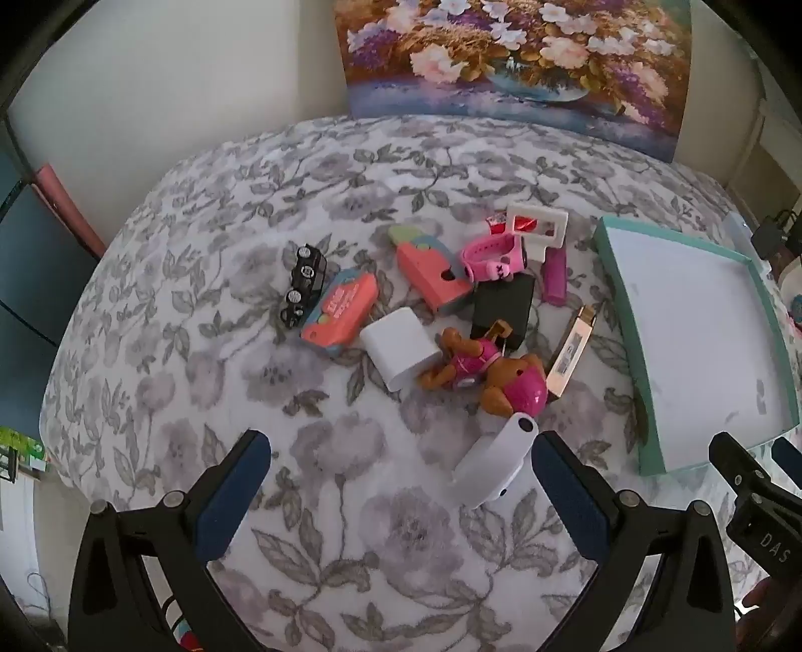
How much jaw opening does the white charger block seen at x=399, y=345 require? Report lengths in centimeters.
Approximately 4 cm
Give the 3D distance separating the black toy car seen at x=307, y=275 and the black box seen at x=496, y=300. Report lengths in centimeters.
Approximately 15 cm
